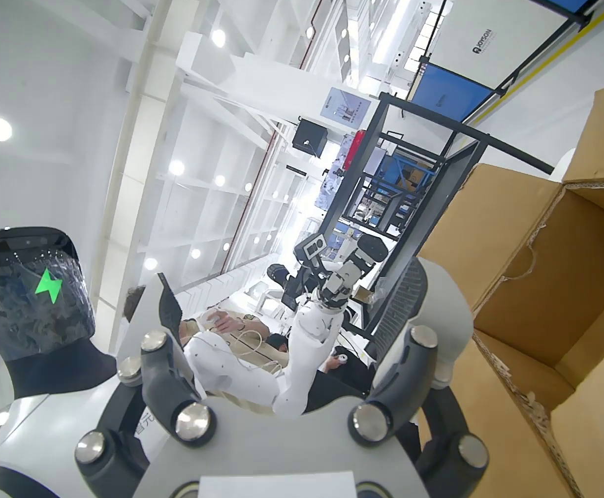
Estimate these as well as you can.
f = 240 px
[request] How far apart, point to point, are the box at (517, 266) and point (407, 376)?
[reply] Roughly 38.2 cm in a straight line.
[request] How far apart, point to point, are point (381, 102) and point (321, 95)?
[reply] Roughly 308.7 cm in a straight line.
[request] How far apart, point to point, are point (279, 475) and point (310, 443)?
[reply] Roughly 0.9 cm in a straight line.
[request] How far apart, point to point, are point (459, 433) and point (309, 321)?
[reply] Roughly 47.6 cm in a straight line.
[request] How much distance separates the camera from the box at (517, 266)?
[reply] Around 33.2 cm.
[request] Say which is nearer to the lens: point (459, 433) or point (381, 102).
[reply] Point (459, 433) is nearer.
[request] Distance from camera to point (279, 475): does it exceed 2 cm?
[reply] Yes
